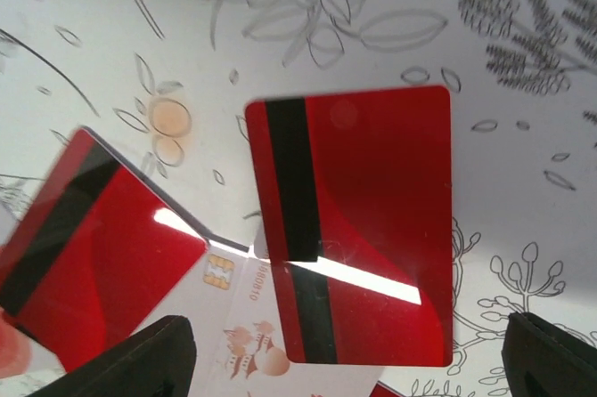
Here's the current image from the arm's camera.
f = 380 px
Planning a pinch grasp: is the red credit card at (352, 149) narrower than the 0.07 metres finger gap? yep
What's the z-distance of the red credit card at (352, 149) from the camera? Looking through the camera, the red credit card at (352, 149) is about 10.3 centimetres away.
